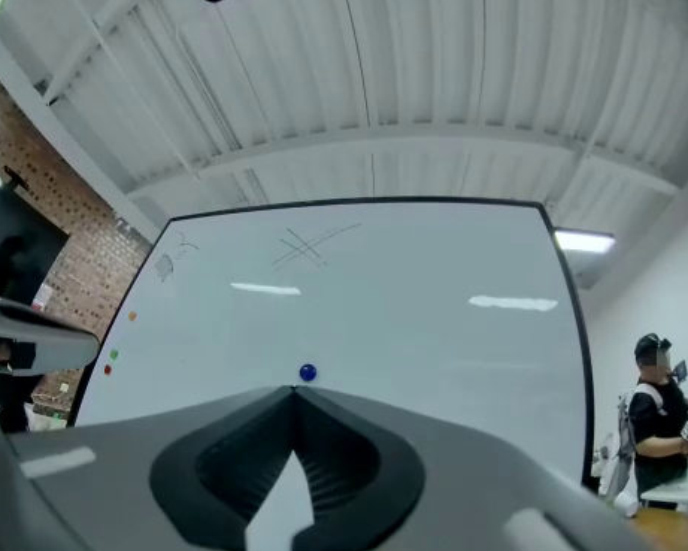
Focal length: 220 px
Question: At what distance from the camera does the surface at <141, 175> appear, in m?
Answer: about 1.689 m

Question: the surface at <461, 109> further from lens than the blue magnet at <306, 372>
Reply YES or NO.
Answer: YES

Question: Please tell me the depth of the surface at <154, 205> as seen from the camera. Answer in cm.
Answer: about 191.4 cm

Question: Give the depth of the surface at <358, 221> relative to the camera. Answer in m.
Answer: about 0.527 m

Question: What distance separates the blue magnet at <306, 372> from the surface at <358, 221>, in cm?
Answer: about 34.8 cm

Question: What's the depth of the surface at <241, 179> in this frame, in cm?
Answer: about 191.3 cm

